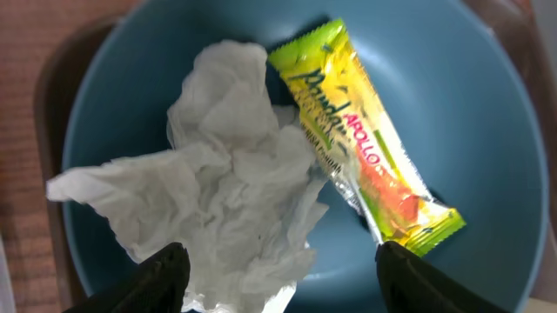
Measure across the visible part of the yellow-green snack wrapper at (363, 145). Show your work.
True size ≈ 13.3 cm
Edge pixels: (298, 39), (428, 251)
Apparent size = √((428 − 298)² + (251 − 39)²) = 249 px
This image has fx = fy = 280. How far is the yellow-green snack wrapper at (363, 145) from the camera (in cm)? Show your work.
Distance from the camera = focal length × true size / apparent size = 280 × 13.3 / 249 = 15.0 cm
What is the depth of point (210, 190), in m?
0.117
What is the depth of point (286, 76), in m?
0.146
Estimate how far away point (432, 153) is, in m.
0.165
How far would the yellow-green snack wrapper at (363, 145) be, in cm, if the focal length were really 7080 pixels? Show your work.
Distance from the camera = focal length × true size / apparent size = 7080 × 13.3 / 249 = 378.2 cm
